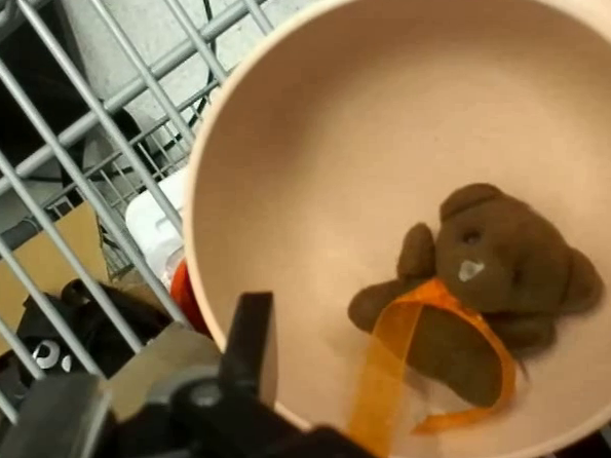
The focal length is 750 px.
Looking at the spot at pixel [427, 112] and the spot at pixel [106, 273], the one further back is the spot at pixel [106, 273].
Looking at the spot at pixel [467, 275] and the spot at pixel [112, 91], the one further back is the spot at pixel [112, 91].
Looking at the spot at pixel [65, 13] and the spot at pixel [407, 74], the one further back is the spot at pixel [65, 13].
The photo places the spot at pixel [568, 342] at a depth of 18.7 cm.
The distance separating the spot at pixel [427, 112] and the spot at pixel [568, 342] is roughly 7.0 cm.
